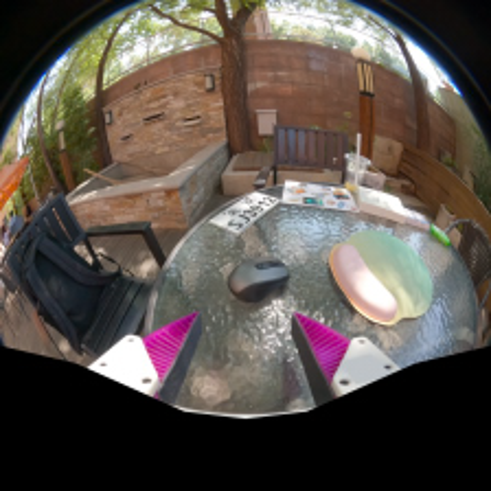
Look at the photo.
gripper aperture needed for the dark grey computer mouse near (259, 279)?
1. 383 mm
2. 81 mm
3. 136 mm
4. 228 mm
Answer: 2
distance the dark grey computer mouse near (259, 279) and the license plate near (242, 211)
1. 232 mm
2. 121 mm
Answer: 1
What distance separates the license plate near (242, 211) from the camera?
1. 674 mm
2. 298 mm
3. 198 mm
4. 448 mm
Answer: 4
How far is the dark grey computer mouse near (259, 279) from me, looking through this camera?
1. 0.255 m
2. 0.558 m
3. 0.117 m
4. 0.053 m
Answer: 1
